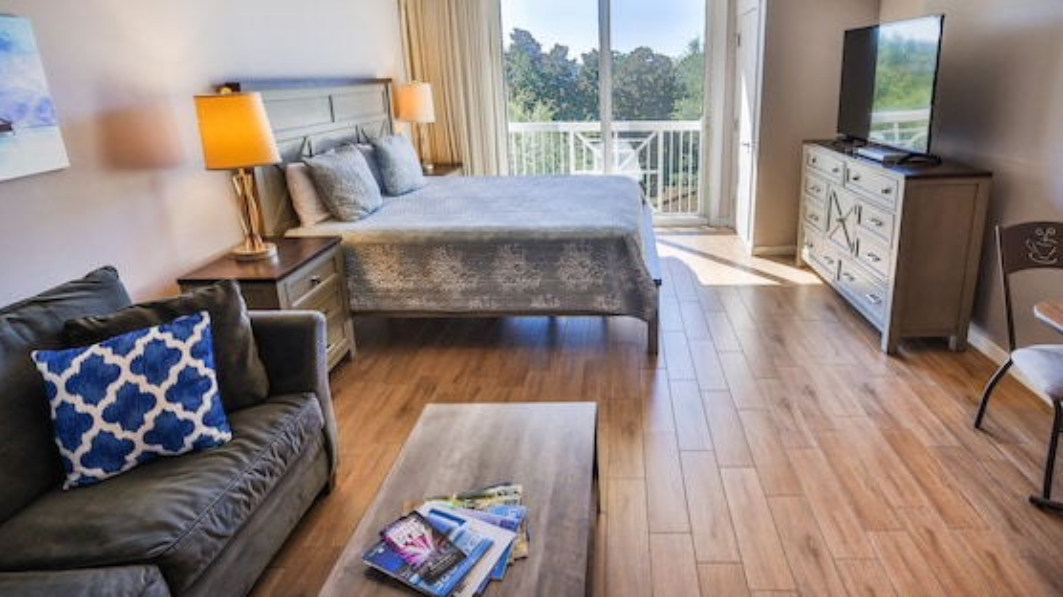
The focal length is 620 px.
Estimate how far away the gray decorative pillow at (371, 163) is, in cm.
430.1
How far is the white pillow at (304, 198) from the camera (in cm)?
340.6
